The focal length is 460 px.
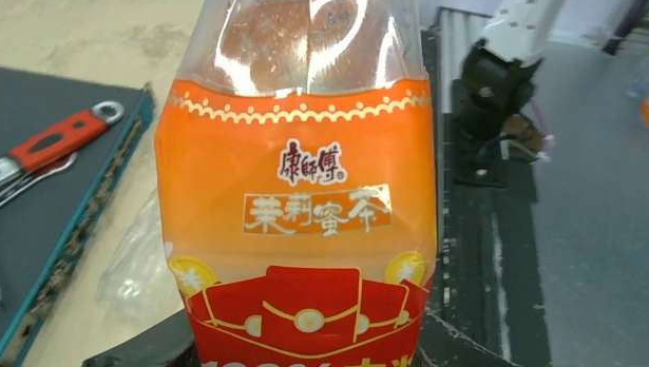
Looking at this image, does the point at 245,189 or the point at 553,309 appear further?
the point at 553,309

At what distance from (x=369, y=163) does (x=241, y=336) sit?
0.038m

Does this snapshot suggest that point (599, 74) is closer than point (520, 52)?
No

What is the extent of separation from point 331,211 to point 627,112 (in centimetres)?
79.1

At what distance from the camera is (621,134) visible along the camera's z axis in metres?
0.664

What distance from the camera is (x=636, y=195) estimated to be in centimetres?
59.4

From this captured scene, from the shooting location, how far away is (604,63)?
766 mm

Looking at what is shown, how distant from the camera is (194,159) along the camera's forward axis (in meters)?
0.073

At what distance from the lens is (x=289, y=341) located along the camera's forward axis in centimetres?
7.8

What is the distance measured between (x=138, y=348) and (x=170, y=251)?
0.067ft

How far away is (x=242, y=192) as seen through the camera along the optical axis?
7.2 cm

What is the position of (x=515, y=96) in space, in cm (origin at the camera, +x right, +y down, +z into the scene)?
(22.7, -10.3, 53.5)

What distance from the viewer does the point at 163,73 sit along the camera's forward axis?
2.204 feet

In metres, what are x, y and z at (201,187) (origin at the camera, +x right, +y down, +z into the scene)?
(-0.020, 0.001, 0.073)

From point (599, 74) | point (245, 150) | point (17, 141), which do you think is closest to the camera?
point (245, 150)

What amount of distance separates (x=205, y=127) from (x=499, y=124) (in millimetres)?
585

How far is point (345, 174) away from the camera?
0.234ft

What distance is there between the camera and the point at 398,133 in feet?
0.234

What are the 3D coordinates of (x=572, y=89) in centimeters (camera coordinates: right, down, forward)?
(39.7, -15.1, 71.8)

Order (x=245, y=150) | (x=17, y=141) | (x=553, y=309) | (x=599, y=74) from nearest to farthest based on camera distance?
(x=245, y=150) < (x=553, y=309) < (x=17, y=141) < (x=599, y=74)

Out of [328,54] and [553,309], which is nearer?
[328,54]

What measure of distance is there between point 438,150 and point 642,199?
0.918 ft

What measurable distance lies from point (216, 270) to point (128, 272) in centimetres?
46.0
